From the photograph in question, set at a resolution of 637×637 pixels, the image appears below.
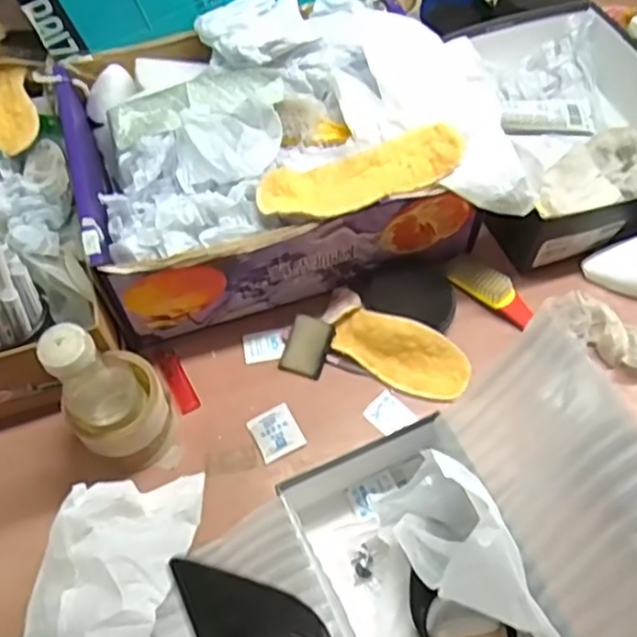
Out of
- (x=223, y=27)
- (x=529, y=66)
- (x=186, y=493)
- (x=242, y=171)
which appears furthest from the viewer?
(x=529, y=66)

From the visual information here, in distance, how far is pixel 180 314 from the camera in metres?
0.698

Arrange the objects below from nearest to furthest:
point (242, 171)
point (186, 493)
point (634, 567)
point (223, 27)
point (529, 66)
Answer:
point (634, 567) → point (186, 493) → point (242, 171) → point (223, 27) → point (529, 66)

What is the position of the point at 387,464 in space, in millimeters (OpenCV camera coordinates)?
(65, 137, 637)

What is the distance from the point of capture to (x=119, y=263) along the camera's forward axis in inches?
24.99

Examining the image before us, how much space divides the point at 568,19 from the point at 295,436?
63.0cm

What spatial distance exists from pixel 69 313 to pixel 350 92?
36.7 cm

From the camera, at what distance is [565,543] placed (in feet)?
1.580

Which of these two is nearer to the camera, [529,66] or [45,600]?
[45,600]

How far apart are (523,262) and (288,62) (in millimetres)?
331

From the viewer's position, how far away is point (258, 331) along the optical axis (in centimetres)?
73.8

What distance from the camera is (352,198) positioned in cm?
65.6

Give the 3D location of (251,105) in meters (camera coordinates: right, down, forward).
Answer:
(-0.065, -0.207, 0.658)

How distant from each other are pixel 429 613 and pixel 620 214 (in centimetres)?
47.6

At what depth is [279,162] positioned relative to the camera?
696 mm

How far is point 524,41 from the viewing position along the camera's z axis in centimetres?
85.2

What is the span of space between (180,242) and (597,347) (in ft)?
1.434

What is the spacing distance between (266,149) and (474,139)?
0.202m

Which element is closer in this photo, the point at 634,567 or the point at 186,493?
the point at 634,567

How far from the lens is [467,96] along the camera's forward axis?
0.677 metres

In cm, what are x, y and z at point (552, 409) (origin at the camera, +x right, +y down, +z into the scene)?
(17.3, 6.8, 50.4)

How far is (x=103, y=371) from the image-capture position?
22.37 inches

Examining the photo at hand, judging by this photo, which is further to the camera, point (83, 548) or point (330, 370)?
point (330, 370)
